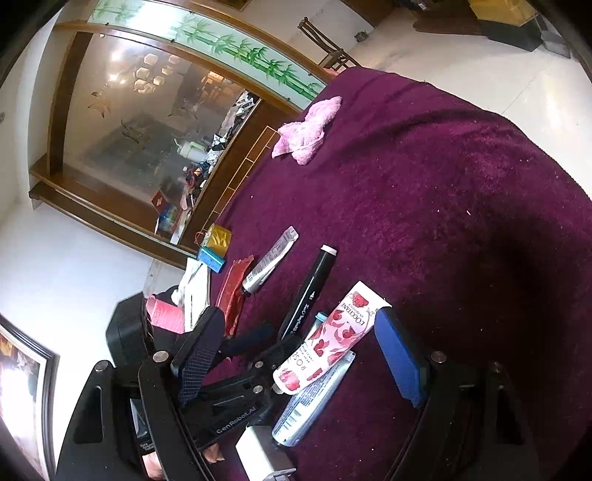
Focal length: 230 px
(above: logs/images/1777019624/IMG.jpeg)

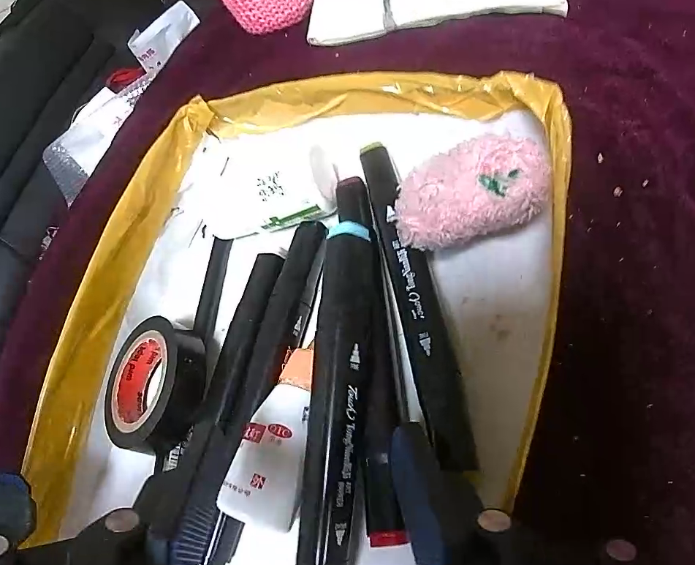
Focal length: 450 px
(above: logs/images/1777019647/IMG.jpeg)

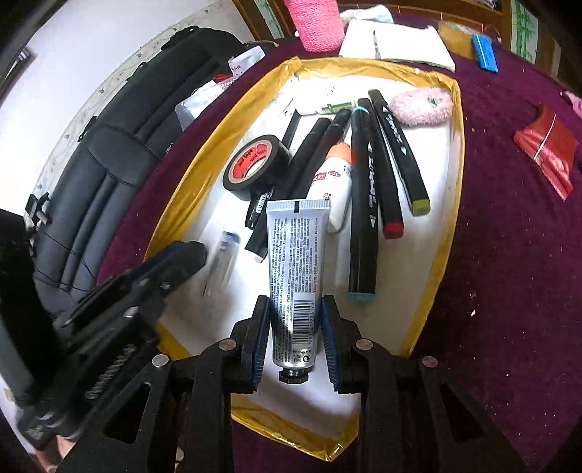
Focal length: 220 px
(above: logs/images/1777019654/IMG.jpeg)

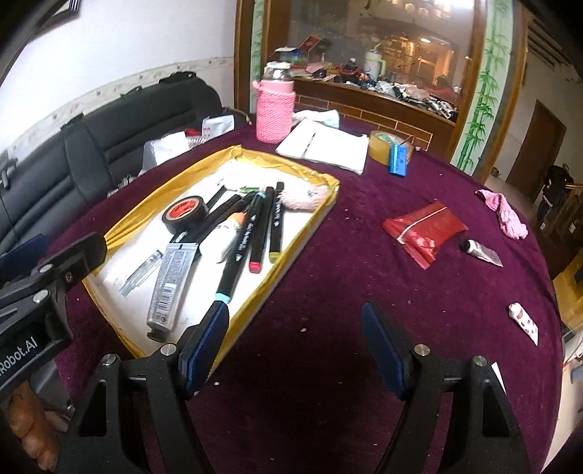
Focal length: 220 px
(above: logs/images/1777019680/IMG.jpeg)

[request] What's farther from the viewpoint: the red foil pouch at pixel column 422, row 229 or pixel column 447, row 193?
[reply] pixel column 447, row 193
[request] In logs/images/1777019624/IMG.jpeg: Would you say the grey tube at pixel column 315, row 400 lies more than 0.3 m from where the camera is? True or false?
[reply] false
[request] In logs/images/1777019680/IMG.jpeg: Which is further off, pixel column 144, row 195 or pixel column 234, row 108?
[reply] pixel column 234, row 108
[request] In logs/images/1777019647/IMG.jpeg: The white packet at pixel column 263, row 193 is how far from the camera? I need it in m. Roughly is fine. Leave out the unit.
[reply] 0.19
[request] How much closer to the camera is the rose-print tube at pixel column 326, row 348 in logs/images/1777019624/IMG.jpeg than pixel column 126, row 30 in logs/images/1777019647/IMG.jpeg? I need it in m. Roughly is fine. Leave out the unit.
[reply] 0.88
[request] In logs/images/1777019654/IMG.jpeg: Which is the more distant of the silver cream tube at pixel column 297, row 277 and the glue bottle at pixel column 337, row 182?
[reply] glue bottle
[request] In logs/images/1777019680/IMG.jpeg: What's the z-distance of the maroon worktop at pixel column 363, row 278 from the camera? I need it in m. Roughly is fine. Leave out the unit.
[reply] 0.24
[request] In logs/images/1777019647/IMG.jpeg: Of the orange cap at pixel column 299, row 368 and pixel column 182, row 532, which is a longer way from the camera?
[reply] orange cap at pixel column 299, row 368
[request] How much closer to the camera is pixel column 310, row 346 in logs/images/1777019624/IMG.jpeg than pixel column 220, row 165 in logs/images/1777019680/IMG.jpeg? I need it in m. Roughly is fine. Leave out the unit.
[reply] 0.18
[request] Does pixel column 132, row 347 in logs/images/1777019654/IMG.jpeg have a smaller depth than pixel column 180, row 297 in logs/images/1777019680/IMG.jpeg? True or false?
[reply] true
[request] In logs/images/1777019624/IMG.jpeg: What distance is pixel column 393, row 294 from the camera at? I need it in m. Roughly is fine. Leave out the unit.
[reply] 0.14
